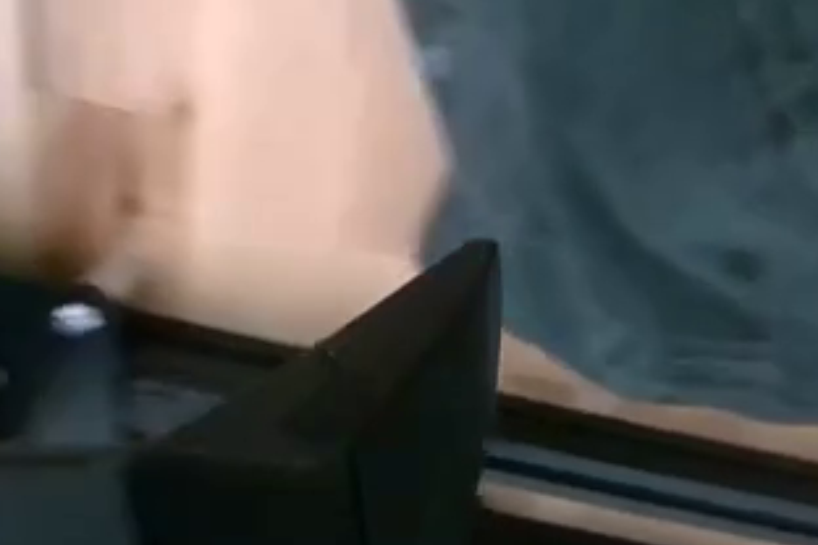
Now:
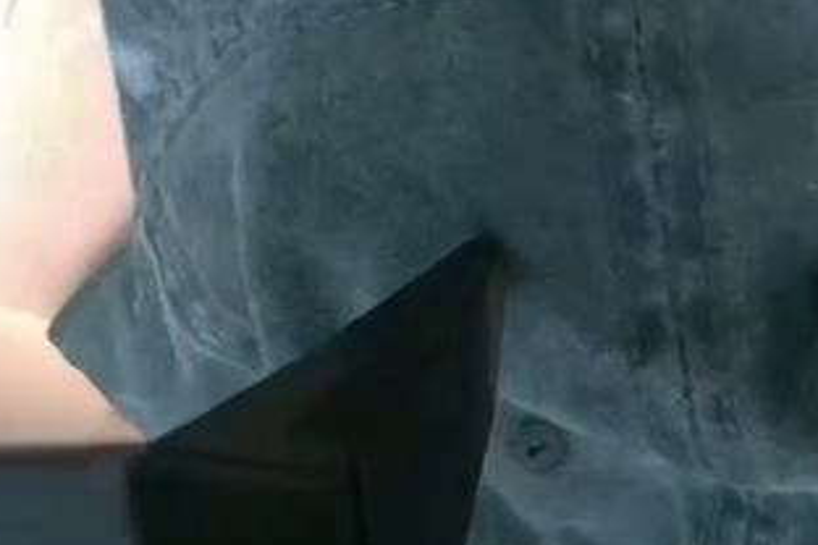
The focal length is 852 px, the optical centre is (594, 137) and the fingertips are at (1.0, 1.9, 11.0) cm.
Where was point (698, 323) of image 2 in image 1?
[813, 107]
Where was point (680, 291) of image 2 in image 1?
[797, 87]
